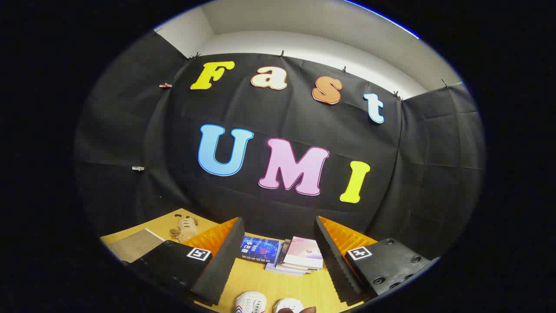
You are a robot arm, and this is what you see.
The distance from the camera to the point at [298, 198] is 82 cm.
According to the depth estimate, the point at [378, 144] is 85 cm from the camera.
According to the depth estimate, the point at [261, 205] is 82 cm from the camera.
